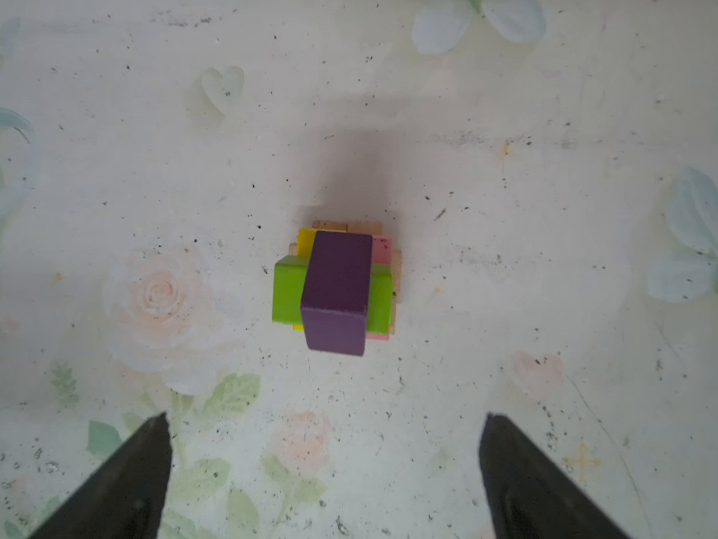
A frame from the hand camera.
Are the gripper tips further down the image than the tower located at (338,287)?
Yes.
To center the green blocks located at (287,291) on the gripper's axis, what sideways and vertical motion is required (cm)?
The gripper should go 1.8 cm left and 3.5 cm down.
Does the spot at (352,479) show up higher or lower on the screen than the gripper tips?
The spot at (352,479) is lower in the shot.
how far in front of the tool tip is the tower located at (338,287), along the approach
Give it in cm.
Roughly 8.1 cm.
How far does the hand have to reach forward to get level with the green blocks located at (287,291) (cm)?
Estimated 10.2 cm.
